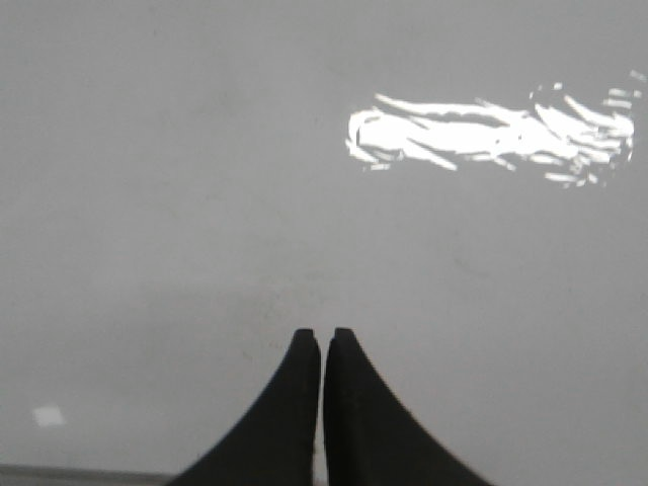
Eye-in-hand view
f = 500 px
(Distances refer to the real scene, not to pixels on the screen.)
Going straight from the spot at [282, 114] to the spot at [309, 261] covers 6.9 cm.
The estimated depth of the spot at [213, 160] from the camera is 22.9 cm.
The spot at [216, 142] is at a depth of 22.9 cm.
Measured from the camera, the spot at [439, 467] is 6.6 cm away.
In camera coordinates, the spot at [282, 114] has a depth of 23.0 cm.
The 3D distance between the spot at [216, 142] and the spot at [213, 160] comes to 0.9 cm.
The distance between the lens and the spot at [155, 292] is 22.9 cm.
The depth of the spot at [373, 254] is 22.8 cm.
